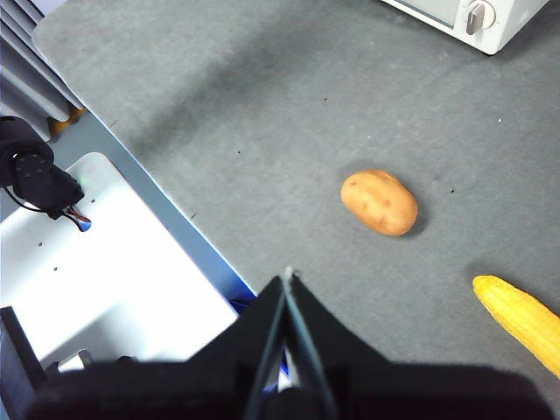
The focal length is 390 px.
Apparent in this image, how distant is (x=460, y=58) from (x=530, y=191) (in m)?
0.208

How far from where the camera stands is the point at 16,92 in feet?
4.857

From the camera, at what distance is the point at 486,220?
450 mm

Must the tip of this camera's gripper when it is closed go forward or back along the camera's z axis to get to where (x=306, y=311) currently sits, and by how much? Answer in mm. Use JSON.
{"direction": "back", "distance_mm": 32}

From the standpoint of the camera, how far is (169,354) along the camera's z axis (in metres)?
0.459

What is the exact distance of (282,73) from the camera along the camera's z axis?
23.25 inches

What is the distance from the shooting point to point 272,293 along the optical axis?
11.2 cm

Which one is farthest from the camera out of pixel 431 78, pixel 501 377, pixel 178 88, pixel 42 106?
pixel 42 106

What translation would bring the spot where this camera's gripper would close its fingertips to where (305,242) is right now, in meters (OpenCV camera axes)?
(0.023, 0.016, 0.348)

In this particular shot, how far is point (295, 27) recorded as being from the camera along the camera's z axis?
0.620m

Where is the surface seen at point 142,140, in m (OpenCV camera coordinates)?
(-0.216, -0.102, 0.590)

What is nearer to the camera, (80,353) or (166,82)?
(80,353)

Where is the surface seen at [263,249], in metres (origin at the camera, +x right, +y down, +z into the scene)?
(-0.029, 0.051, 0.488)

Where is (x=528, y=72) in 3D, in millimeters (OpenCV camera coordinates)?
(311, -176, 510)

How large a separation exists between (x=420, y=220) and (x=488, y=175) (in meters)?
0.098

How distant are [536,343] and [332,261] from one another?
0.212m

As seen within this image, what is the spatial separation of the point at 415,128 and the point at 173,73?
38.3 cm

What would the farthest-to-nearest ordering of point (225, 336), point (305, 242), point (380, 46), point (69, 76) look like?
point (69, 76), point (380, 46), point (305, 242), point (225, 336)

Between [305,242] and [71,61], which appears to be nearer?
[305,242]

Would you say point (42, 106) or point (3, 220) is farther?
point (42, 106)

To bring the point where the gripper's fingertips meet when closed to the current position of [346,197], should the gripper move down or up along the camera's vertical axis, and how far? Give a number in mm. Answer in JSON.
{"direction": "up", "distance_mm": 39}

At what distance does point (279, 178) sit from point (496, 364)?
31.9 centimetres

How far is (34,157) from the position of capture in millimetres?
462

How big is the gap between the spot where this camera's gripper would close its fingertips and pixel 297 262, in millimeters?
343

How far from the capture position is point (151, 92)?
2.046 feet

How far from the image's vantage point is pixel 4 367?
14.80 inches

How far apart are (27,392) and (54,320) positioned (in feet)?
0.560
